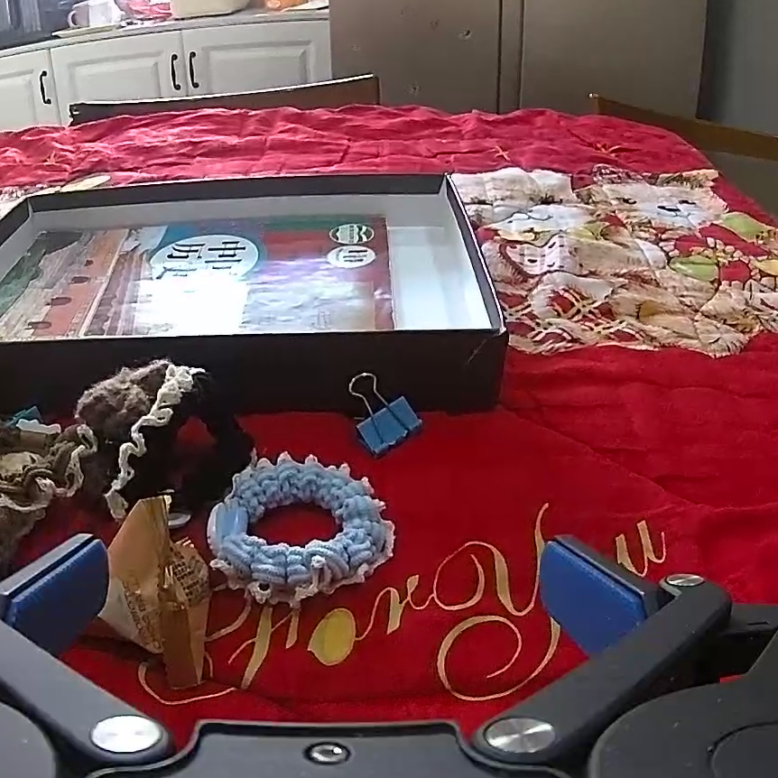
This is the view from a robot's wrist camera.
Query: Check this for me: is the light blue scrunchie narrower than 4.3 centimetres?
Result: no
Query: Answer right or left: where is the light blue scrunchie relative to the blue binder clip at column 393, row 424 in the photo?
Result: left
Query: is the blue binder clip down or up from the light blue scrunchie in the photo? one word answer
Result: up
